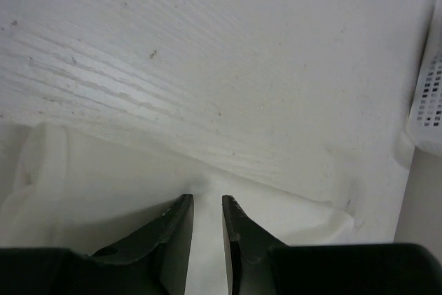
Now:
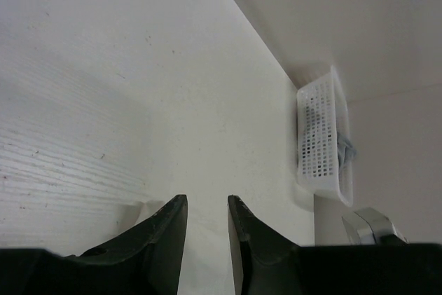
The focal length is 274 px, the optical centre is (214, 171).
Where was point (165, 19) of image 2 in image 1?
out of view
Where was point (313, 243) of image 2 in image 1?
[400, 207]
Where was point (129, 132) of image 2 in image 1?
[205, 14]
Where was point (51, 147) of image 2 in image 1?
[49, 17]
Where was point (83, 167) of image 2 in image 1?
[116, 70]
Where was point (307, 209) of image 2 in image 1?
[404, 165]
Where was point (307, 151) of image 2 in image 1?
[433, 88]
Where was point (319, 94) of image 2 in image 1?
out of view
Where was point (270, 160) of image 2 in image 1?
[383, 96]
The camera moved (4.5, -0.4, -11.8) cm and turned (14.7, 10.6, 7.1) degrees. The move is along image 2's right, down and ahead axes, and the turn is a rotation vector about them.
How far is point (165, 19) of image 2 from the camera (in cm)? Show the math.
In image 1: out of view, so can't triangulate
Depth by eye ≈ 34.1 cm
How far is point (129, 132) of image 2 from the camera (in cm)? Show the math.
In image 1: (205, 14)
Lens distortion: small
Corrected for the turn = (205, 14) rotated by (-14.7, -10.6, -7.1) degrees = (143, 99)
Parallax in y = 99 − 132 = -33 px
Pixels from centre = 99 − 171 = -72 px
Depth = (focal length × move down − pixels from centre × move ahead) / parallax = (274 × (-0.4) − (-72) × (-11.8)) / (-33) = (-109.6 − 849.6) / (-33) = -959.2 / (-33) = 29.1 cm
